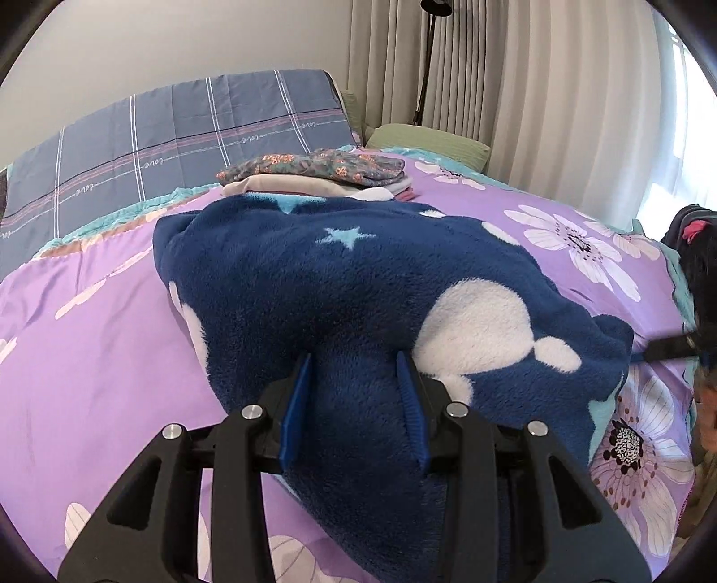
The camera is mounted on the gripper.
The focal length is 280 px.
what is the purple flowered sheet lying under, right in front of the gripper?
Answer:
a fuzzy navy fabric item
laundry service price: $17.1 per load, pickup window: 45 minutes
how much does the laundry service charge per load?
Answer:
$17.1 per load
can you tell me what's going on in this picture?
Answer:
a two-jawed black gripper is holding up a fuzzy dark blue piece of fabric with white and light blue patches over a bed with a purple floral sheet, with folded cloth, pillows and curtains behind it.
Can you tell how far the green pillow at (426, 139) is from the camera? A rough figure will do. Don't use digits.
Answer:
ninety-seven centimetres
Tell me: the dark blue fleece garment at (341, 287) or the blue plaid pillow at (179, 139), which is nearer the camera?
Answer:
the dark blue fleece garment
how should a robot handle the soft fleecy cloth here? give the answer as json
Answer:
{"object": "soft fleecy cloth", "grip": "gentle but firm pinch on the fabric", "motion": "lift slowly and keep it from snagging", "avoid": "yanking or stretching it"}
Is the distance from the camera to point (219, 157) greater than the distance to the floor lamp at (427, 63)? True or false?
Answer:
false
